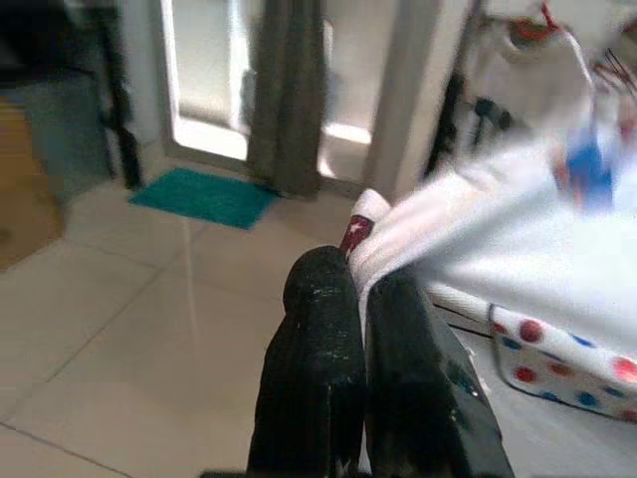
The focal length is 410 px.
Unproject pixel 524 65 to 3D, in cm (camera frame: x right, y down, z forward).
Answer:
(27.4, -23.9, 55.0)

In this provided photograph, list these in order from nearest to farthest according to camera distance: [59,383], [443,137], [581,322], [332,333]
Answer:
[332,333] < [581,322] < [443,137] < [59,383]

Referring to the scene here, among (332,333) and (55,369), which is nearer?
(332,333)

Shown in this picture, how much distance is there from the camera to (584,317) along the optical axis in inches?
3.36

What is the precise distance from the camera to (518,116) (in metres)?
0.554

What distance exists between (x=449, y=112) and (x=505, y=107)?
0.080 m

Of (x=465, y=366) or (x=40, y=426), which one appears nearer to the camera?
(x=465, y=366)

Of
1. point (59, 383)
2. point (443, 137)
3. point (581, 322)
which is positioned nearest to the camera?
point (581, 322)

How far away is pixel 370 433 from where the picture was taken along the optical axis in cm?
6.6

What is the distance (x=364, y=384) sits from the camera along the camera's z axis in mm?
61

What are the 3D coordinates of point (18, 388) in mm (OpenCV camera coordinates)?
(-647, 316, 854)

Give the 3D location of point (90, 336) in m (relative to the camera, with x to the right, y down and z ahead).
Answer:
(-0.561, 0.232, 0.967)

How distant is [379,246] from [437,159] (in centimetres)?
63.7

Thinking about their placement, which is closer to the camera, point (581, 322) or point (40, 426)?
point (581, 322)

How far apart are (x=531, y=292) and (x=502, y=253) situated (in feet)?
0.033

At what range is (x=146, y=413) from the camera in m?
0.842

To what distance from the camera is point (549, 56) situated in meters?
0.500

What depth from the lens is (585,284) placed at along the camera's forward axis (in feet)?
0.286

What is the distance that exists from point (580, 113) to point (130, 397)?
94.2 centimetres

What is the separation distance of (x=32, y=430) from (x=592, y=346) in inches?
40.25

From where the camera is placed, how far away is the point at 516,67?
0.567 m

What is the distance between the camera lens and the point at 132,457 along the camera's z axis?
78.2 cm

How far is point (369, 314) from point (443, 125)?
24.70 inches
